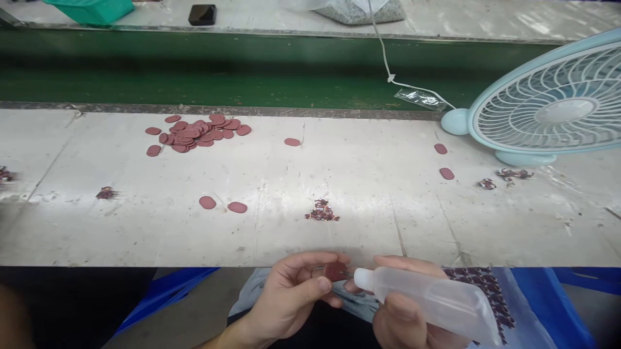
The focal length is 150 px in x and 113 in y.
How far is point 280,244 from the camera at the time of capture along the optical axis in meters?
0.265

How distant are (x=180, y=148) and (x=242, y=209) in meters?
0.225

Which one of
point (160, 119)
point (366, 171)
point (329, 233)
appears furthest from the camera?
point (160, 119)

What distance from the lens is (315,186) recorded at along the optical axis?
30.3 cm

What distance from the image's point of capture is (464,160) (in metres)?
0.339

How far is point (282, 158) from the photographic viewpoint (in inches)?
12.67

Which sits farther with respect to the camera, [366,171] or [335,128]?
[335,128]

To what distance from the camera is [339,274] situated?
0.174 m

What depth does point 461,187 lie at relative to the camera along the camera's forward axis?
1.033ft

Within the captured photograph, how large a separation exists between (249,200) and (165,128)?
0.297 metres

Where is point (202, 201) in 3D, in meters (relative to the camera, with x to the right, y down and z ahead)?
(-0.198, 0.059, 0.291)

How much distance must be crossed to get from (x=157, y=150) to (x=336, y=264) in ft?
1.460

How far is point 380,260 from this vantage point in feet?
0.458

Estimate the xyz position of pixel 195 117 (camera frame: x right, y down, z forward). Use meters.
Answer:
(-0.258, -0.189, 0.354)

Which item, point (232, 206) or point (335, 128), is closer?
point (232, 206)

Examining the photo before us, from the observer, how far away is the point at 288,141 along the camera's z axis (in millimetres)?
337

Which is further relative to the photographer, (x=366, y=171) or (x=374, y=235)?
(x=366, y=171)

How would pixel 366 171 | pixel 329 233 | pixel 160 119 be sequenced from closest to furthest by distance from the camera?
pixel 329 233
pixel 366 171
pixel 160 119

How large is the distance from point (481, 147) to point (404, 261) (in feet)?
1.431

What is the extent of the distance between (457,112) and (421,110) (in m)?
0.084

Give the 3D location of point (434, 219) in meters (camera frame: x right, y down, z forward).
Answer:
(0.244, 0.104, 0.289)

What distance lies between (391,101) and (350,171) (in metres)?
0.290

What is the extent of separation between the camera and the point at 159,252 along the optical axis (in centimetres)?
26.1
